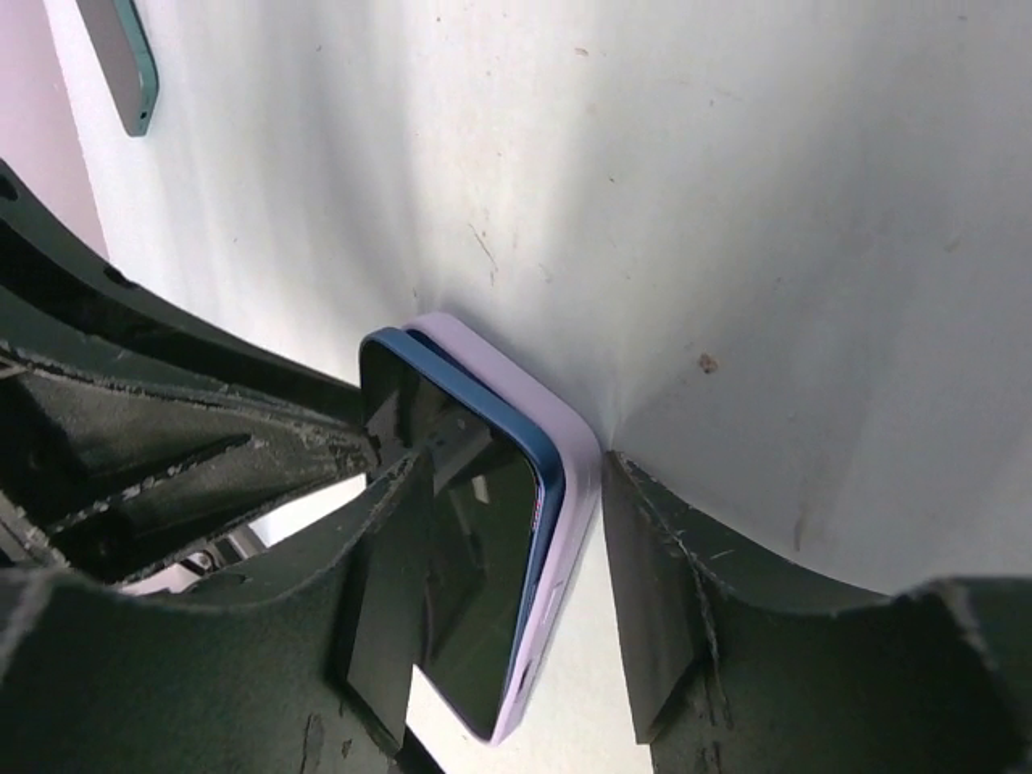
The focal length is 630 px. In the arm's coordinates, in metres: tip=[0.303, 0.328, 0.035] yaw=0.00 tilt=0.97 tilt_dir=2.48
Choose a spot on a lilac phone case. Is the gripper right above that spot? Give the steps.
Lilac phone case: at (513, 386)
Going straight down, the gripper lands at: (511, 454)
Error right in the image ≈ -0.013 m
Error up in the image ≈ 0.011 m
Image right, in the arm's axes = (cos(yaw), sin(yaw)) = (cos(0.00), sin(0.00)) = (1.000, 0.000)
Image up, in the arm's axes = (-sin(yaw), cos(yaw)) = (0.000, 1.000)
Move = error right · image right + error up · image up = -0.013 · (1.000, 0.000) + 0.011 · (0.000, 1.000) = (-0.013, 0.011) m
Target = tip + move = (0.303, 0.328) + (-0.013, 0.011) = (0.290, 0.339) m
Distance to move = √((-0.013)² + 0.011²) = 0.017 m
Lined up (within 0.02 m)? 0.017 < 0.02, so yes
